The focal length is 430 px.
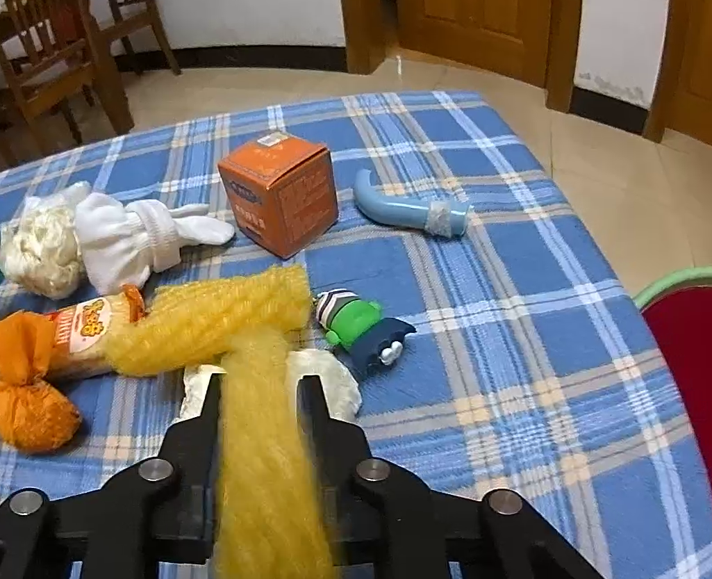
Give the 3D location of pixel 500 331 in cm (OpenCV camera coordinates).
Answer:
(6.9, 2.0, 19.5)

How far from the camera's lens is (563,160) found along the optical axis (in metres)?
1.284

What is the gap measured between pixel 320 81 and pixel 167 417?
6.015 ft

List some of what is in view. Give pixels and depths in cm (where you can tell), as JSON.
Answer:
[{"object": "orange snack wrapper", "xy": [91, 333], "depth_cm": 17.4}, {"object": "small green toy", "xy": [362, 329], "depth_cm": 17.9}, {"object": "crumpled white scrap", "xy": [334, 378], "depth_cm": 15.1}, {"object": "white sock", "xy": [133, 239], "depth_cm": 19.5}, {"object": "blue tube", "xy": [410, 211], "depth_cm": 23.2}, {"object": "yellow foam fruit net", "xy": [258, 427]}]

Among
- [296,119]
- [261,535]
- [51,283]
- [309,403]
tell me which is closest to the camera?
[261,535]

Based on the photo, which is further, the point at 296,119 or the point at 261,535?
the point at 296,119

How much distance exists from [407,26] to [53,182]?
2.042 meters

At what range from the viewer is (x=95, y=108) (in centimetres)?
179.8

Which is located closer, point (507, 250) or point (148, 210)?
point (148, 210)

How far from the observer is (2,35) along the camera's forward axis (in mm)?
792

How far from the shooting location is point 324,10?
1.580 meters

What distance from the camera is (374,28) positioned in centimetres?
170.5

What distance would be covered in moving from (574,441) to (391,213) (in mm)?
151

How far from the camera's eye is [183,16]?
1758 millimetres

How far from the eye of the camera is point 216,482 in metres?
0.076

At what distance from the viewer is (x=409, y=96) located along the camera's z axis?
363 millimetres

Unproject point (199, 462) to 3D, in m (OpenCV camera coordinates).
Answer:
(-0.030, 0.036, 0.078)

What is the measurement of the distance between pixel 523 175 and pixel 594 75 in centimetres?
157.1
